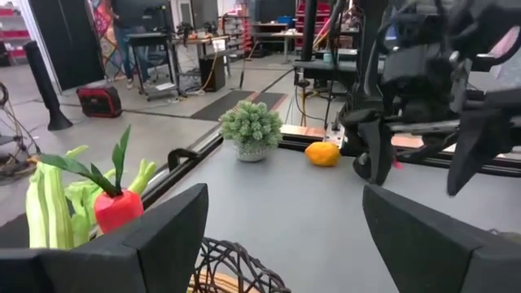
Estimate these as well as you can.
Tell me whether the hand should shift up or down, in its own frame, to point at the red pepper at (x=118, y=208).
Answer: down
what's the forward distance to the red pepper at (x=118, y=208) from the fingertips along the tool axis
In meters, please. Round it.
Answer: ~0.11 m
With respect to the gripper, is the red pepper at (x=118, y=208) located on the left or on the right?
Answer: left
